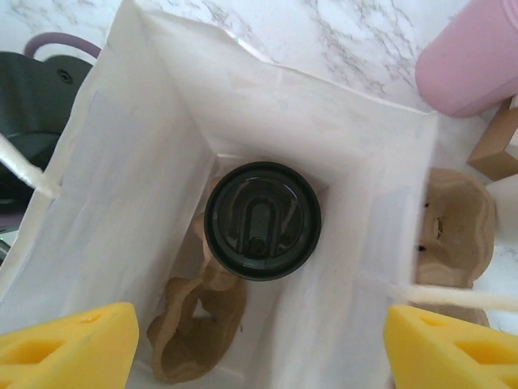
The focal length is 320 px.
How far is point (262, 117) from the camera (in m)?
0.18
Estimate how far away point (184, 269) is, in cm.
34.3
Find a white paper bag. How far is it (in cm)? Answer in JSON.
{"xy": [176, 105], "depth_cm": 18.1}
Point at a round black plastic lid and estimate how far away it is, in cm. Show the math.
Location: (263, 220)
Endpoints: (263, 162), (263, 279)
Size in pixels = 279 - 162 = 117 px
Physical size ≈ 8.2 cm
Depth = focal length × physical size / size in pixels = 320 × 8.2 / 117 = 22.4 cm
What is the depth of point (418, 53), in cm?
39.4
